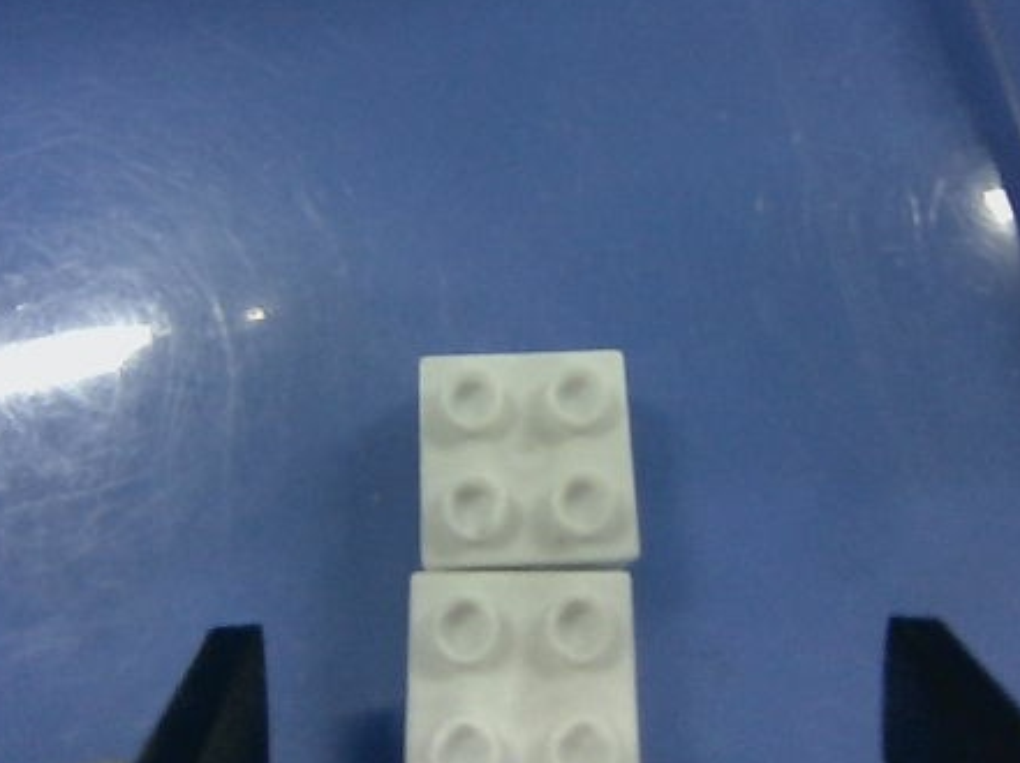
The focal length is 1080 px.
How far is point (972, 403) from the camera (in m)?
0.187
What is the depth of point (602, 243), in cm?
19.7
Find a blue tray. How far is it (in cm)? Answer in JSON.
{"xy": [220, 70], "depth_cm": 21.0}
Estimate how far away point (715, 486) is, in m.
0.181
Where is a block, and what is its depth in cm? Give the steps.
Position in the image: (523, 722)
Endpoints: (408, 694), (634, 694)
Apparent size = 634 - 408 = 226 px
Real size ≈ 3.2 cm
Depth = focal length · real size / apparent size = 1080 · 3.2 / 226 = 15.3 cm
